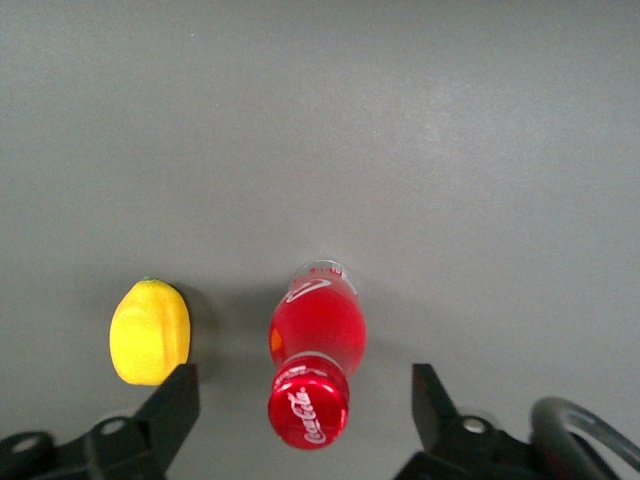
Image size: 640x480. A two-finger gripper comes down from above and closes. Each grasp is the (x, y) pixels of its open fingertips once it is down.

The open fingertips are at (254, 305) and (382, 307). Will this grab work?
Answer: No

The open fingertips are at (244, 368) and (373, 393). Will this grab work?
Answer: Yes

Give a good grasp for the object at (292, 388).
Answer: [[249, 366], [374, 379]]

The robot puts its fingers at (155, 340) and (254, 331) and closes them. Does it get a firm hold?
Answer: No

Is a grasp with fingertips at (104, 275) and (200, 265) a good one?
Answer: No

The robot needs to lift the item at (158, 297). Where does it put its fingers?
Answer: [[158, 269], [160, 379]]

